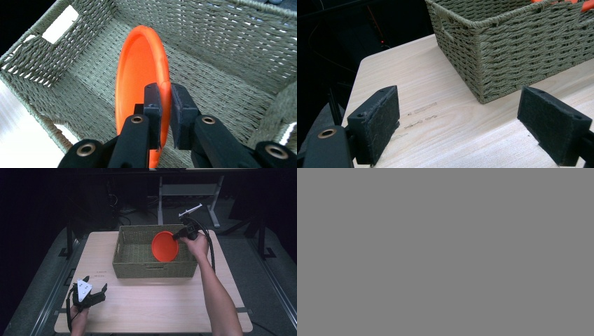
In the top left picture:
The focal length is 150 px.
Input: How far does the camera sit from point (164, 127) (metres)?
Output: It's about 0.090 metres away.
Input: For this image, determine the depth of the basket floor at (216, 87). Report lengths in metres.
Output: Depth: 0.262 metres.
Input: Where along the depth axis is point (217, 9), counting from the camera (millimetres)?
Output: 206 millimetres from the camera.
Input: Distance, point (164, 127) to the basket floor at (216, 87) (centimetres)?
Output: Close to 20.5 centimetres.
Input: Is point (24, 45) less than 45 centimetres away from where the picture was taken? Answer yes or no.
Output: yes
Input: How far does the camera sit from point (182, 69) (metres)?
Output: Approximately 0.288 metres.
